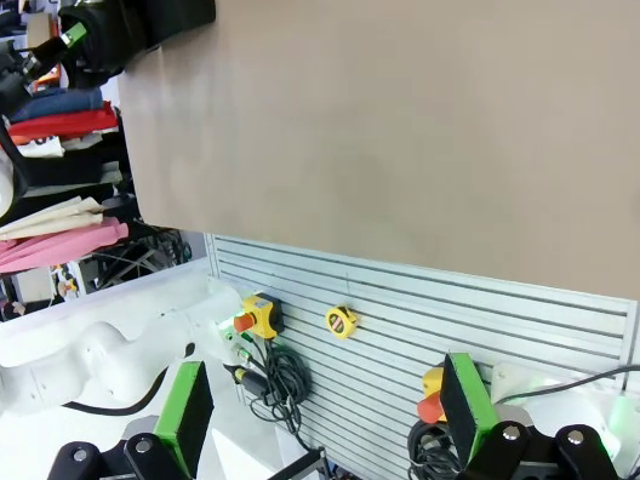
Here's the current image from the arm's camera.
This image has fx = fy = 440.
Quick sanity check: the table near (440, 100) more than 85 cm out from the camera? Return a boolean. False
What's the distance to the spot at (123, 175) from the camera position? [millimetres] Approximately 1882 mm.
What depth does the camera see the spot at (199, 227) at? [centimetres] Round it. About 86 cm.
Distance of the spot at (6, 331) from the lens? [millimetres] Maybe 1634 mm.
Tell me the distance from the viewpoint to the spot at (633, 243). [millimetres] The spot at (633, 243) sits about 305 mm away.
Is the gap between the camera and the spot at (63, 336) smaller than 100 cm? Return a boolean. False
